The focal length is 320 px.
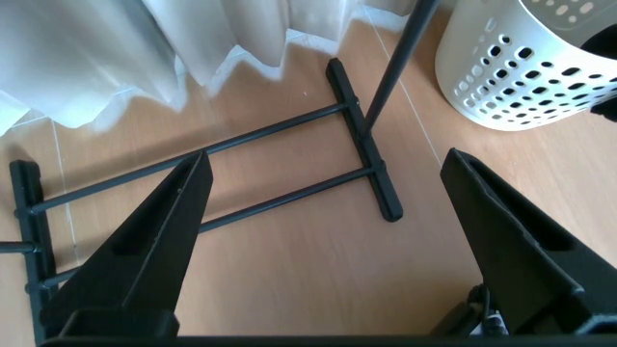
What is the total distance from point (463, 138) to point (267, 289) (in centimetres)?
56.5

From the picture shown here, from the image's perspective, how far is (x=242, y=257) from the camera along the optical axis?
68.1 cm

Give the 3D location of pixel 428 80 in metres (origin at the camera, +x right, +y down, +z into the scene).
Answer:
(0.302, -0.231, 0.785)

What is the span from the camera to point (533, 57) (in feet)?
1.578

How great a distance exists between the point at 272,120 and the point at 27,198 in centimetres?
57.9

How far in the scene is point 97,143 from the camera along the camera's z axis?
2.457 feet

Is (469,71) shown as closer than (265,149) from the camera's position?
Yes

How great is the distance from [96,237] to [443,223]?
77.0 cm

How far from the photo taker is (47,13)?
20.37 inches

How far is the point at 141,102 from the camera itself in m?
0.776

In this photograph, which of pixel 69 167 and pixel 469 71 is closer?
pixel 469 71

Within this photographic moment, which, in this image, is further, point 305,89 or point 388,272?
point 305,89

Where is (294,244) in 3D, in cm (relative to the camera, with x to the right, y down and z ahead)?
(-2.7, 15.4, 68.7)

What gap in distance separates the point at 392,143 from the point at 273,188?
0.298 m

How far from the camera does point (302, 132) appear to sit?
75.3 cm

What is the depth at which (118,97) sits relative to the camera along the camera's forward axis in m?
0.775

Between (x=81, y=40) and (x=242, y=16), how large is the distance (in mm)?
298

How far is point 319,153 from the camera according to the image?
0.739 metres

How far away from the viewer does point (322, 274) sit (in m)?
0.671

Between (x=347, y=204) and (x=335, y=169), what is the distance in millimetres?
86

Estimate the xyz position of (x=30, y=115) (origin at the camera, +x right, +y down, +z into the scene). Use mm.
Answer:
(-670, -140, 757)
